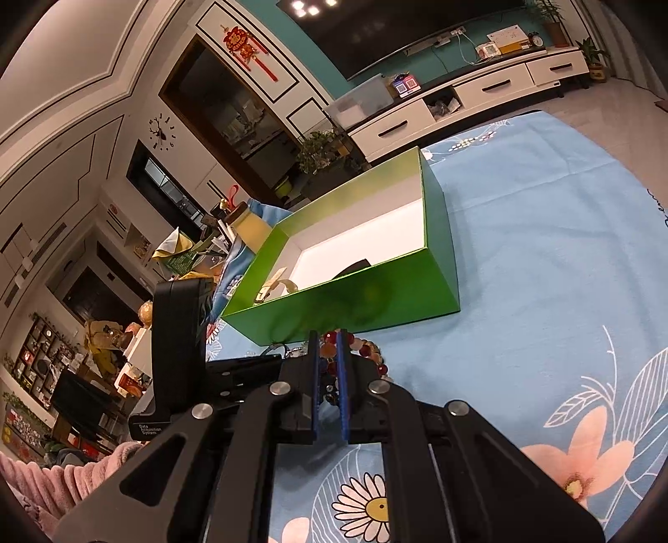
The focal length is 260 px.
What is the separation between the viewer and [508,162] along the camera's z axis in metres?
0.262

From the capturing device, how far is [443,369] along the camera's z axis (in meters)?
0.165

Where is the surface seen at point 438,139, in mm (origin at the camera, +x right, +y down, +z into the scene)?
(764, -934, 1528)

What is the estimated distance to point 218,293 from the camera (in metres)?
0.533

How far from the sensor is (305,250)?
1.529 feet

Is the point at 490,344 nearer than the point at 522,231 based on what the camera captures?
Yes

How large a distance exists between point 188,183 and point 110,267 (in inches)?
105.45

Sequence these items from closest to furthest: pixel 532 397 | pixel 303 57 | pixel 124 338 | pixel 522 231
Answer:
pixel 532 397 → pixel 522 231 → pixel 124 338 → pixel 303 57

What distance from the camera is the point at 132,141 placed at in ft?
7.861

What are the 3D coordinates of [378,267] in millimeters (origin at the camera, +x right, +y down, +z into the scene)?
(34, -3, 176)

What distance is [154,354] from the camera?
114mm

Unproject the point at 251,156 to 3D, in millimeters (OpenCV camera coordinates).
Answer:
(-1006, -1487, 2980)

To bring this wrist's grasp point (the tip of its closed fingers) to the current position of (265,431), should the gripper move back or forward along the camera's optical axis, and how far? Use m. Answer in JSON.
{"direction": "back", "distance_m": 0.072}

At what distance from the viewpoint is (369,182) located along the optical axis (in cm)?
34.1

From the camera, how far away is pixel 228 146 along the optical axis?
2.504 m

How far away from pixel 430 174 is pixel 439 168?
0.427 feet

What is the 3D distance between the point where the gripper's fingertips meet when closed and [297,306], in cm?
11.3

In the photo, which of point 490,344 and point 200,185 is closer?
point 490,344

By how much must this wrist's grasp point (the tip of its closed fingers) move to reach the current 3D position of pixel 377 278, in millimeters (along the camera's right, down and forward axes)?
(33, -32, 55)

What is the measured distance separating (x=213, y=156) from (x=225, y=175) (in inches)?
10.54

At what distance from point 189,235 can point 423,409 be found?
13.974 feet

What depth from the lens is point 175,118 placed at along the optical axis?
2121 millimetres

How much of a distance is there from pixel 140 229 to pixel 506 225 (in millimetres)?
4220

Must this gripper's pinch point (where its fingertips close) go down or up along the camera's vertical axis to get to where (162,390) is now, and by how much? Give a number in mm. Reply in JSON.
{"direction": "down", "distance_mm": 31}

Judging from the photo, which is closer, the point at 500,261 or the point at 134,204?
the point at 500,261

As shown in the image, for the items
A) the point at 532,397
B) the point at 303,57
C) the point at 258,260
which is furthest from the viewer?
the point at 303,57

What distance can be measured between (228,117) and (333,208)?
4.241 meters
